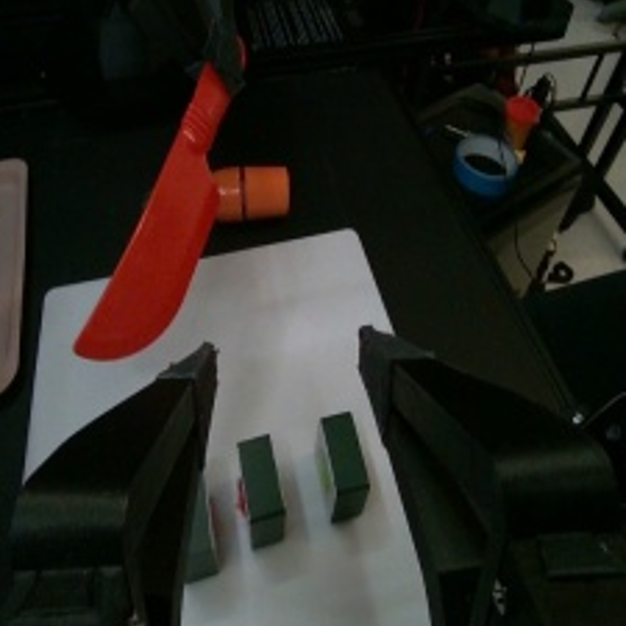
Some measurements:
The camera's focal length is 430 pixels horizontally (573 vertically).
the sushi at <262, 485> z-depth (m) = 0.23
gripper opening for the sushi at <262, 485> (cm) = 2
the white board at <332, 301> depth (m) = 0.33
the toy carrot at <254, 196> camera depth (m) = 0.35
